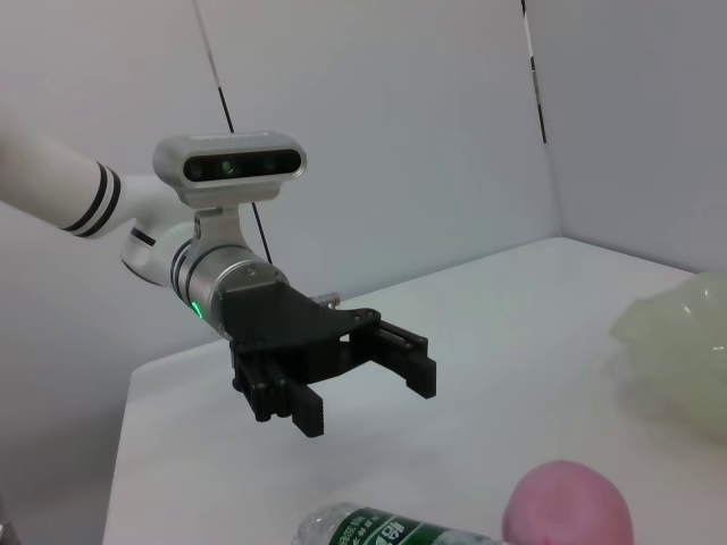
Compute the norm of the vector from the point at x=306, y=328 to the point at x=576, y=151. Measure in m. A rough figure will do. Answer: 0.58 m.
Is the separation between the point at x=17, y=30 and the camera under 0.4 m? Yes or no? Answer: No.
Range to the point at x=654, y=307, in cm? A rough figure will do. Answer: 54 cm.
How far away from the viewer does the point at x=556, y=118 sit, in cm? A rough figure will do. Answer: 88 cm.
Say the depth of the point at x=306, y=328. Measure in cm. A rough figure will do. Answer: 39 cm.
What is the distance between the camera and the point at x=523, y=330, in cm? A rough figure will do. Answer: 68 cm.
